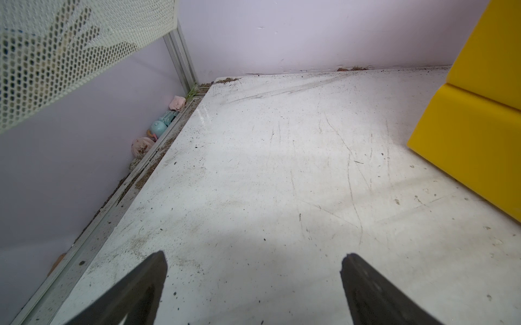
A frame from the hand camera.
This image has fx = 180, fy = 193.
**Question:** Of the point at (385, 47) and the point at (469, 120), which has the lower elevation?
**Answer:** It's the point at (385, 47).

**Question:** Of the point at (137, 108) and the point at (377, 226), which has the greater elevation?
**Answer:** The point at (137, 108) is higher.

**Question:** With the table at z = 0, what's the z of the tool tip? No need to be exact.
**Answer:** The drop is 3 inches.

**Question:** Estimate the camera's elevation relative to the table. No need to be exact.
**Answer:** The camera is at 7 inches.

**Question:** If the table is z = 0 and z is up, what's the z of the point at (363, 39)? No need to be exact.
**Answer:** Its height is 2 inches.

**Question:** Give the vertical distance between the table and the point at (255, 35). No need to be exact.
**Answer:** Its height is 3 inches.

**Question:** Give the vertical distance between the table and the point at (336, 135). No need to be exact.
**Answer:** Its height is 0 inches.

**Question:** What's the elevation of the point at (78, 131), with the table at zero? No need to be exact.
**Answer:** Its height is 2 inches.

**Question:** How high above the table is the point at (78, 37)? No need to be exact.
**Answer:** Its height is 6 inches.

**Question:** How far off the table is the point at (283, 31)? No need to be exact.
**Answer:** It's 3 inches up.

